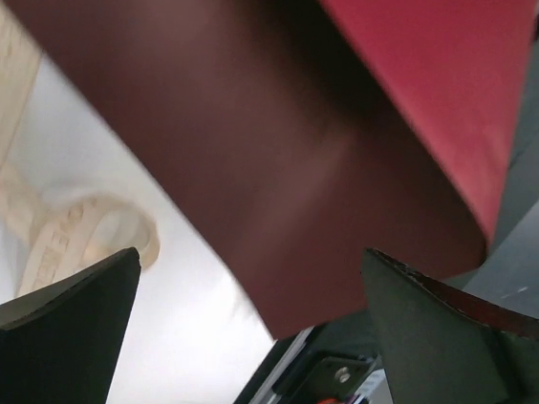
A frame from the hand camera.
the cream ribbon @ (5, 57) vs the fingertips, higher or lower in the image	higher
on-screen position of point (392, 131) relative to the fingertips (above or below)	above
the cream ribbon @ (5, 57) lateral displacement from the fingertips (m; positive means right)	-0.109
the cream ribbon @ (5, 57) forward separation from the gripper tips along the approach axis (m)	0.078
